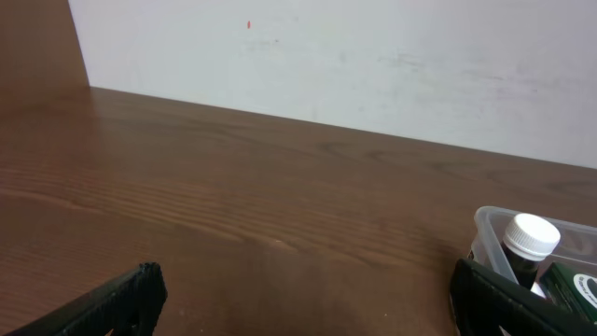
the small green Zam-Buk box at 569,285 offset from fingertips along pointing direction:
10.2 cm
up-down alignment to the small green Zam-Buk box at 569,285, tool frame:
11.4 cm down
measured fingertip distance to the container at 575,252:
28.8 cm
end effector lateral offset to the small green Zam-Buk box at 569,285:
21.2 cm to the right
the bottle at 532,236 distance along gripper axis:
9.4 cm
fingertip-to-bottle at 532,236 lateral offset:
16.0 cm to the right
